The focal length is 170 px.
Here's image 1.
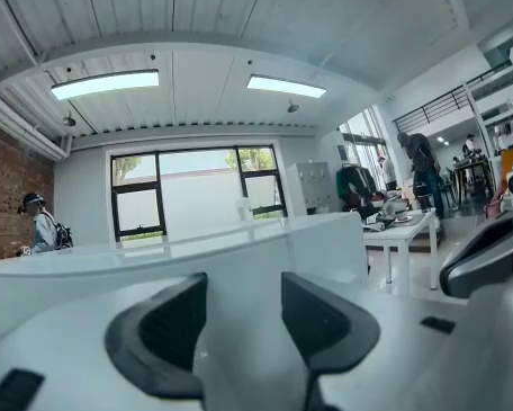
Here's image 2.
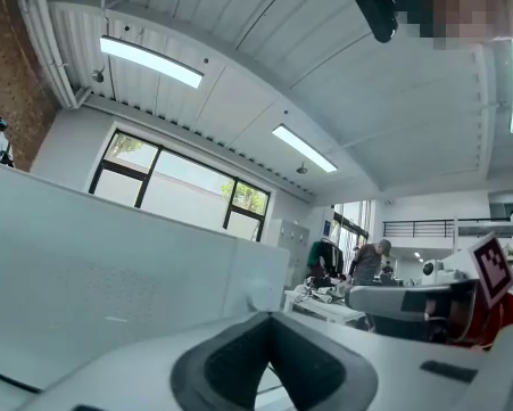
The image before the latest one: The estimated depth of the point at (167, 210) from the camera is 289 centimeters.
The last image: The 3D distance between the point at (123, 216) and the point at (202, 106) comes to 280 centimeters.
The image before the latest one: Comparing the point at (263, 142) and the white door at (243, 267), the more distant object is the point at (263, 142).
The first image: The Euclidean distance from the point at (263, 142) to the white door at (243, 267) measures 389 centimeters.
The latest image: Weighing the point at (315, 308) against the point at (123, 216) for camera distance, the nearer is the point at (123, 216).
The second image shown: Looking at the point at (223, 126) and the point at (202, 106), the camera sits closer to the point at (202, 106).
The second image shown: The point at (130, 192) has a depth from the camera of 267 centimeters.
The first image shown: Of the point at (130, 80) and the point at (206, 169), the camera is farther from the point at (206, 169).
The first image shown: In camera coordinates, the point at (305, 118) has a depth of 358 centimeters.
